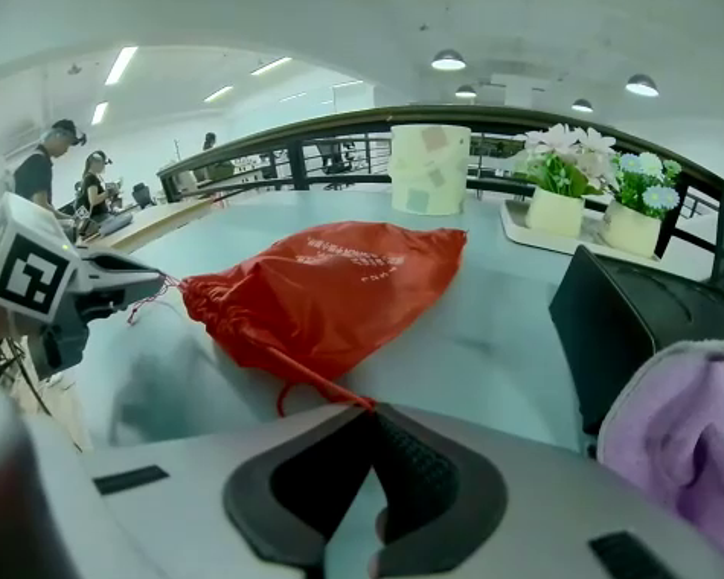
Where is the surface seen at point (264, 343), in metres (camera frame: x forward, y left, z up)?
(0.152, 0.068, -0.037)

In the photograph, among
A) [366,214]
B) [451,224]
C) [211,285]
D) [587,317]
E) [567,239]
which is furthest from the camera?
[366,214]

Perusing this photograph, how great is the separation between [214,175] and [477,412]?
2.882 m

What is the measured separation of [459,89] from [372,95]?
7.150 ft

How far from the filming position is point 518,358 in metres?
0.163

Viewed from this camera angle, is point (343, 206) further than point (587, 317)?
Yes

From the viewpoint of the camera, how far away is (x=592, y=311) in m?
0.127

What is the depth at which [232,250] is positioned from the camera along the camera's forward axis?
405 mm

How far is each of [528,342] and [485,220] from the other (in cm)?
34.1

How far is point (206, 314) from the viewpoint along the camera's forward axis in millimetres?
167

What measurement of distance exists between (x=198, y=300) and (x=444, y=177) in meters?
0.457

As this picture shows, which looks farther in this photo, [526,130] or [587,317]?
[526,130]

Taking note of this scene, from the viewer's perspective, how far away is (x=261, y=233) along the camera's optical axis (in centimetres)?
46.1

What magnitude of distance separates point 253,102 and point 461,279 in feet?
22.375

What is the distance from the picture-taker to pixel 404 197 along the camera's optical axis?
0.479m

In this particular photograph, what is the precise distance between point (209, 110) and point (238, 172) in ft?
15.212

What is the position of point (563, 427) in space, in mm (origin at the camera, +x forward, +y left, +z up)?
(109, -137, -96)

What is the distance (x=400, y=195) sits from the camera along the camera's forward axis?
489 mm

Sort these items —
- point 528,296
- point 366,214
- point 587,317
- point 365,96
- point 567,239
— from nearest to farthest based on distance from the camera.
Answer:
point 587,317, point 528,296, point 567,239, point 366,214, point 365,96

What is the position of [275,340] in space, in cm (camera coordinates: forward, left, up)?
(15.7, 6.2, -3.6)

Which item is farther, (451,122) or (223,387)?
(451,122)

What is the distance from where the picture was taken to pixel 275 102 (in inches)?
175.54

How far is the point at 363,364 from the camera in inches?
6.78
